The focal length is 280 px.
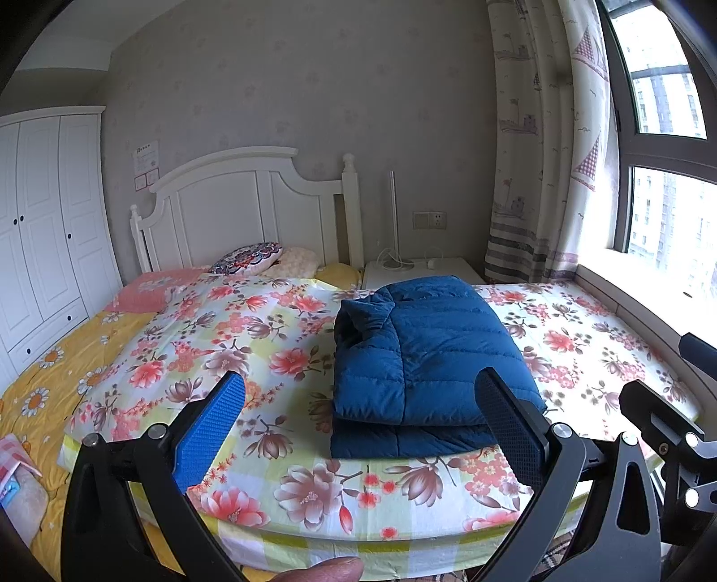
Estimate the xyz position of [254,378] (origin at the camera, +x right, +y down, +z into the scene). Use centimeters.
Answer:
(-17.8, 13.8, 42.6)

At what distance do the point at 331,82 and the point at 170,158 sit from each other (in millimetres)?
1077

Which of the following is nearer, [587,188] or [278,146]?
[587,188]

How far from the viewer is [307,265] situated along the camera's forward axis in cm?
126.0

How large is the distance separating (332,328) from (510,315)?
39.9cm

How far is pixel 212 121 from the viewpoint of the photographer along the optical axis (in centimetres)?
117.1

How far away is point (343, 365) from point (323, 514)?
0.174m

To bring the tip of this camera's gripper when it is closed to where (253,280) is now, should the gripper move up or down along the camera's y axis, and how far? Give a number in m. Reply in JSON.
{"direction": "up", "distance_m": 0.075}

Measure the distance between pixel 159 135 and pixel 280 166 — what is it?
3.172 ft

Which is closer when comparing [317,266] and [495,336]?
[495,336]

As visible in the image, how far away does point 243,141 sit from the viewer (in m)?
1.222

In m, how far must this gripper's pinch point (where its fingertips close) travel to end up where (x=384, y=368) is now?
0.168

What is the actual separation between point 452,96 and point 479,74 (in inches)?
8.69

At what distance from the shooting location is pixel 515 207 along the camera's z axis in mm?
979

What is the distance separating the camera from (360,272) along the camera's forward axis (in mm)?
1360

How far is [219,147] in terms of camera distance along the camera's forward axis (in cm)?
123.5

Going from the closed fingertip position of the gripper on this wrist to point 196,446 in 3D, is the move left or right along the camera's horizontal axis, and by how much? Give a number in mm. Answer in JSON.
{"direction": "left", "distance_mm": 52}

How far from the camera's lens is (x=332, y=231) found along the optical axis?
1.362 meters

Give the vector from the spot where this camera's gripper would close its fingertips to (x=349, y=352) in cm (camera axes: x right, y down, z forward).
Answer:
(-1.4, 3.1, 19.0)

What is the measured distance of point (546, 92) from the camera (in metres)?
0.589

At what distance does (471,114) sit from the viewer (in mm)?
1085

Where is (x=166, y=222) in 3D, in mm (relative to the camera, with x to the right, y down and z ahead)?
(-1226, -463, 1391)

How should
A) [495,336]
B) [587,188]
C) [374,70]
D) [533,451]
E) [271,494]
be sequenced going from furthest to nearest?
[374,70] > [587,188] > [495,336] > [271,494] > [533,451]

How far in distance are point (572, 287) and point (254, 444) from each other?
88.8cm

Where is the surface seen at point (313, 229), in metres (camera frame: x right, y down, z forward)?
(-0.240, -0.336, 1.367)

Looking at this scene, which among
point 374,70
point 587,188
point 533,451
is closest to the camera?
point 533,451

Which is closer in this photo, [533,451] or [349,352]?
[533,451]
